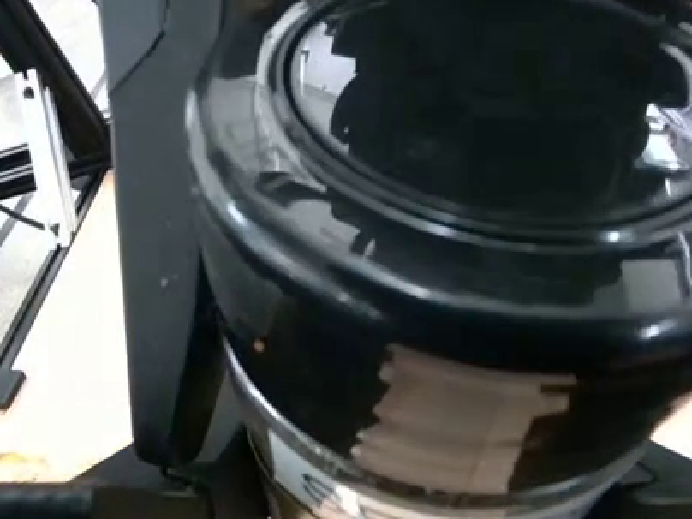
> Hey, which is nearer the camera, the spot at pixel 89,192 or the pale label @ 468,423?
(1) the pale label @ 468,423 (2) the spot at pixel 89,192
1
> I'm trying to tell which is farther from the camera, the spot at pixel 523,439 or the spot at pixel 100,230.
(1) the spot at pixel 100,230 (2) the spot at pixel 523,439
1
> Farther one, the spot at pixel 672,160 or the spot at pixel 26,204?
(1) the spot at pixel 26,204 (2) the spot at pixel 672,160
1
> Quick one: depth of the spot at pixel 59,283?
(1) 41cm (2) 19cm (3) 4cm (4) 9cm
1
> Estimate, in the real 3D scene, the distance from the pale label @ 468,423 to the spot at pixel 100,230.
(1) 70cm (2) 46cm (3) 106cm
2
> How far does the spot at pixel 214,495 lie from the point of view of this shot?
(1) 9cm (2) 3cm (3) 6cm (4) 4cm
3
